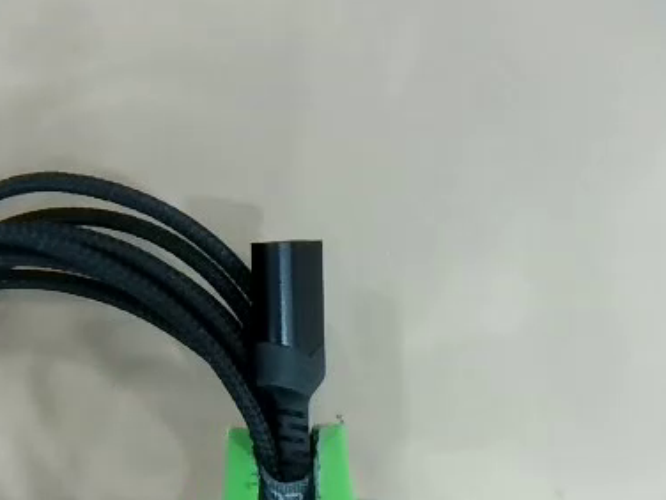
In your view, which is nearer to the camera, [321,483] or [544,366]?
[321,483]

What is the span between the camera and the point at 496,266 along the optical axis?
175 mm

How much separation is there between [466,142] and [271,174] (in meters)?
0.052

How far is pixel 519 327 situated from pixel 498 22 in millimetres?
85

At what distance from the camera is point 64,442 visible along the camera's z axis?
0.543ft

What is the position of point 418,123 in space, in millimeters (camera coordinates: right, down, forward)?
(22, -33, 164)

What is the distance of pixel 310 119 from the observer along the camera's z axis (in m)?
0.160

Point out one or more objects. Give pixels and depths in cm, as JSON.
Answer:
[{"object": "black plug", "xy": [289, 300], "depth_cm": 12.3}]

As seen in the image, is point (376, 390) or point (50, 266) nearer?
point (50, 266)

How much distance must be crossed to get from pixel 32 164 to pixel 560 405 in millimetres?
167

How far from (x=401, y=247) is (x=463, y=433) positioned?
0.060 meters

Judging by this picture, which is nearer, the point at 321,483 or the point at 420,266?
the point at 321,483

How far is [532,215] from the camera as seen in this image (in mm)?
174

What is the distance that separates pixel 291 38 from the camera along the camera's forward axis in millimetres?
155

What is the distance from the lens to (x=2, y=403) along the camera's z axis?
0.527ft

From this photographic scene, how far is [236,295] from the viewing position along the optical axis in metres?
0.144

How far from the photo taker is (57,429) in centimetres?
16.5

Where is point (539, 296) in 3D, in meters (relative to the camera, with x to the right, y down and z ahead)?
(0.060, 0.013, 0.179)
